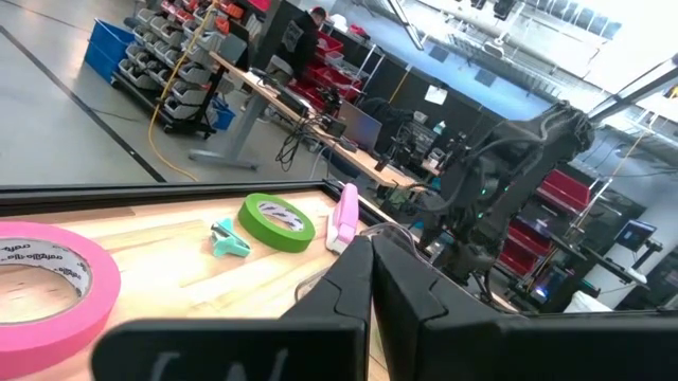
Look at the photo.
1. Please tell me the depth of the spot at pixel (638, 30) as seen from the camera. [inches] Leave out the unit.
125.5
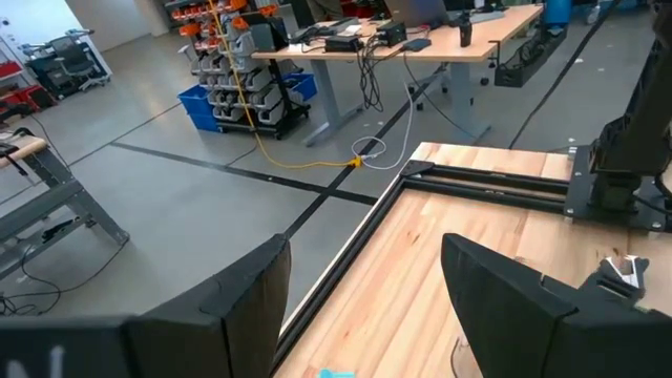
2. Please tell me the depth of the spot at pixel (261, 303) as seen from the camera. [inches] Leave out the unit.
3.1
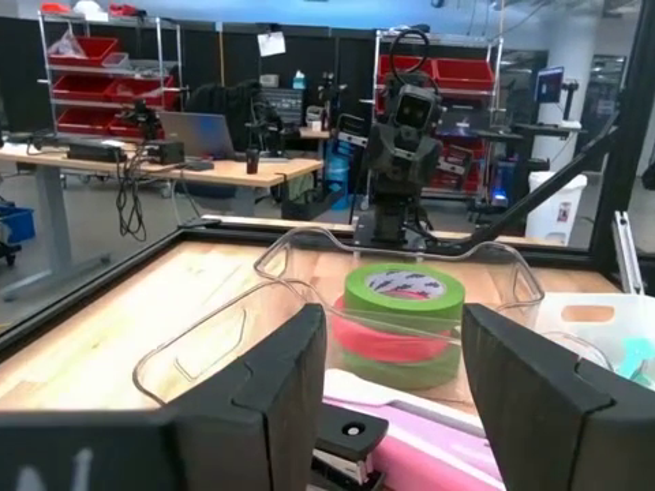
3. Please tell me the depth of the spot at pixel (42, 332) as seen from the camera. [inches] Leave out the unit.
19.0
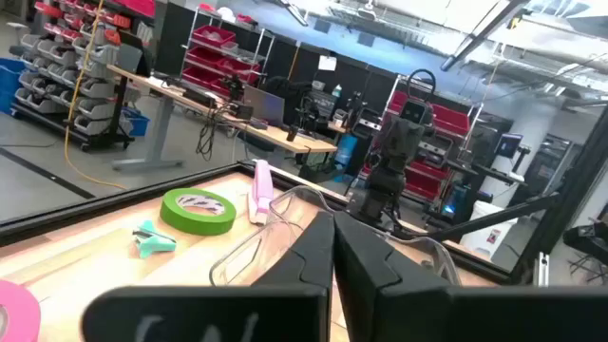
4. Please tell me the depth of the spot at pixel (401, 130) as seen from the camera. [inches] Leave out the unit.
21.6
